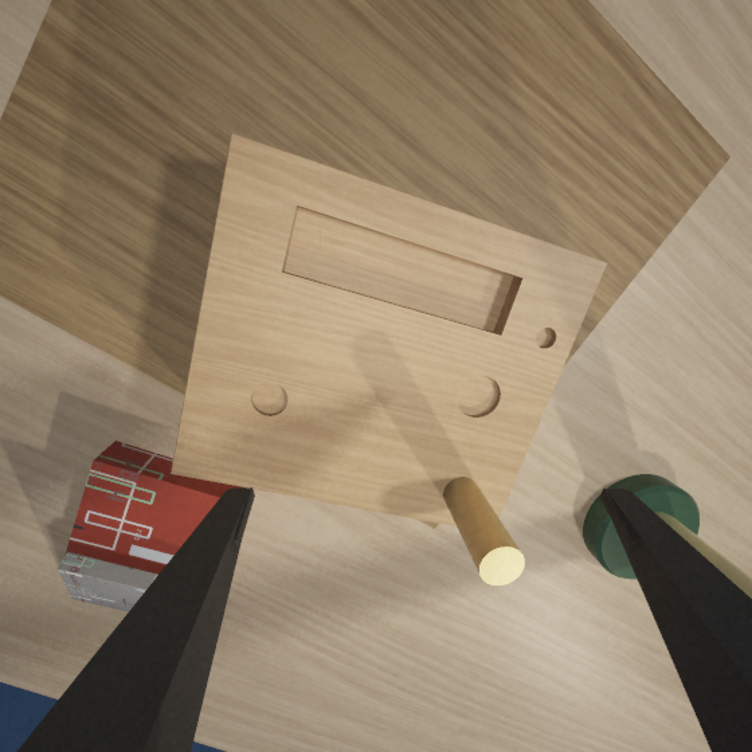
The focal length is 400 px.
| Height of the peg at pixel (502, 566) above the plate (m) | 0.055 |
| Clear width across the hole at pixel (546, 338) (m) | 0.011 |
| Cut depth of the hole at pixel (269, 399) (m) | 0.003 |
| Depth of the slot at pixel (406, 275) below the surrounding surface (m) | 0.010 |
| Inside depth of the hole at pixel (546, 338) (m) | 0.005 |
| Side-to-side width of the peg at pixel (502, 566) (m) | 0.020 |
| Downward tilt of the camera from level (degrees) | 72 |
